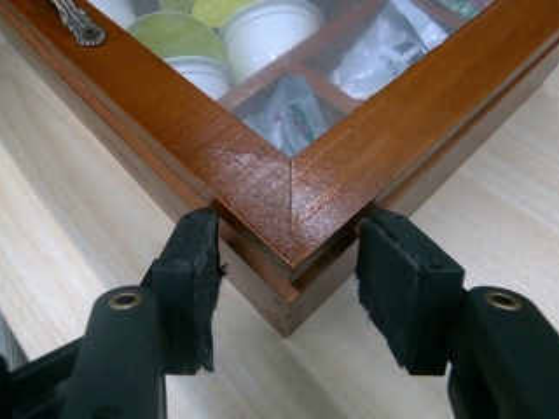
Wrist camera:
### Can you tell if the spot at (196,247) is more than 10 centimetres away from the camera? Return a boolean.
False

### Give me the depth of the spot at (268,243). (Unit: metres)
0.082 metres.

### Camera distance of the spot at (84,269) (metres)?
Depth: 0.158 metres.

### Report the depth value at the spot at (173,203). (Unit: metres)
Approximately 0.131 metres.

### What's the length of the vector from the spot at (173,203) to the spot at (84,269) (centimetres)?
About 6.1 centimetres apart.

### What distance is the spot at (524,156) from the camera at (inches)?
The spot at (524,156) sits about 7.3 inches away.

